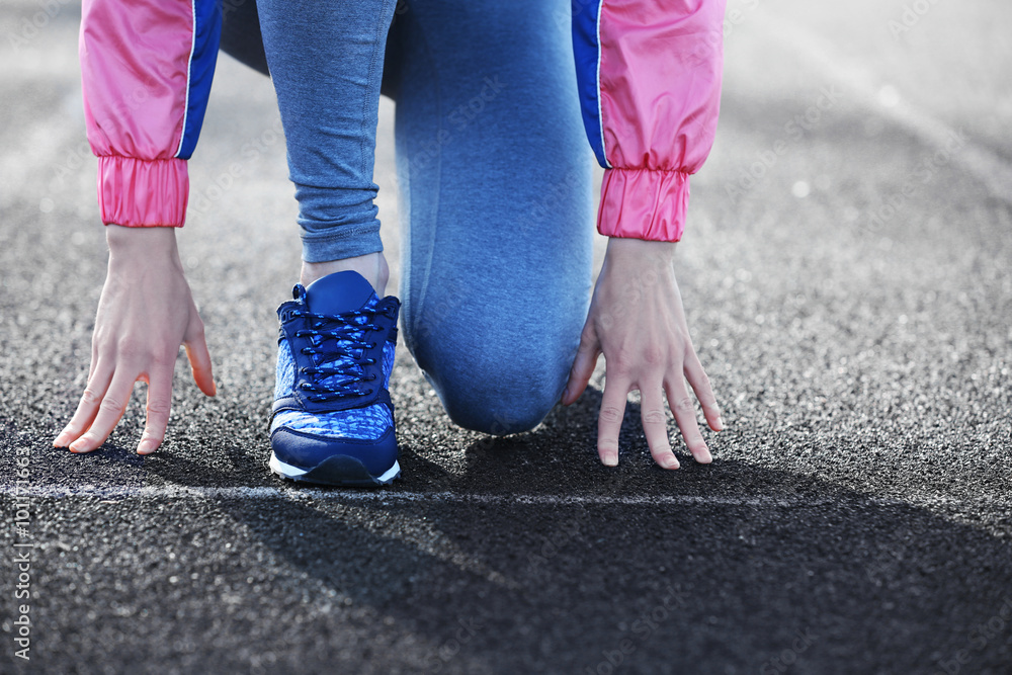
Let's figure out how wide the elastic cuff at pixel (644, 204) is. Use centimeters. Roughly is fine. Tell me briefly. Close to 7 centimetres.
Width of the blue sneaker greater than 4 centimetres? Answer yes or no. Yes.
